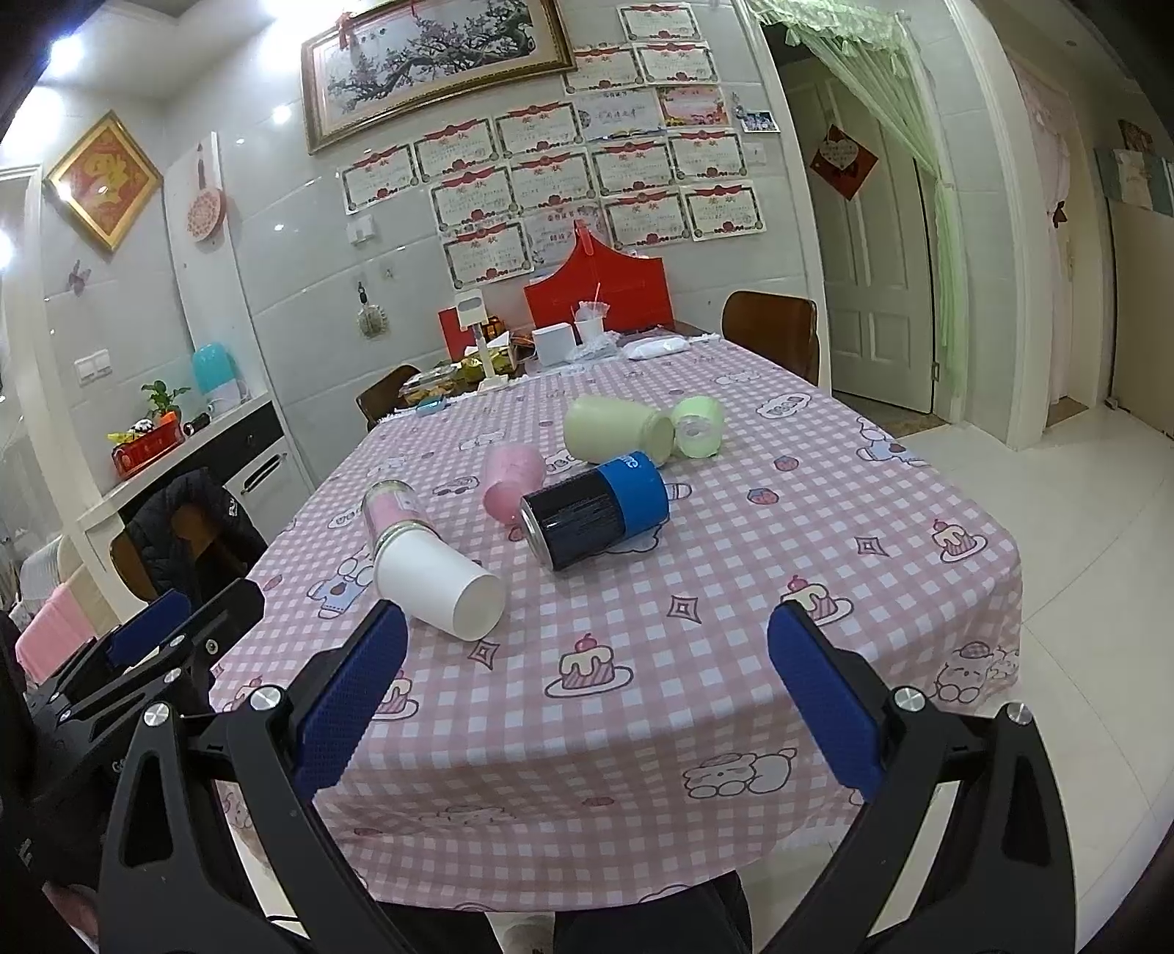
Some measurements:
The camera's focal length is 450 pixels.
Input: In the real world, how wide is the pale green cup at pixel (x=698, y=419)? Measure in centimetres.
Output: Somewhere near 5.3 centimetres.
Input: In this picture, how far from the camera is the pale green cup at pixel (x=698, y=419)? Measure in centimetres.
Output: About 47.1 centimetres from the camera.
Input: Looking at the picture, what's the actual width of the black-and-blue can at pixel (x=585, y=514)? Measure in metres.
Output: 0.062 metres, roughly.
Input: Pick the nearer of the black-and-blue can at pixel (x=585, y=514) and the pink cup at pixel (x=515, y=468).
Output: the black-and-blue can
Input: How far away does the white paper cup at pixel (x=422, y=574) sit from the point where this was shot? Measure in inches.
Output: I'd say 12.1 inches.
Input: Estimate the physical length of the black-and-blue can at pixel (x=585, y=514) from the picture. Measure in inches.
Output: I'd guess 4.6 inches.
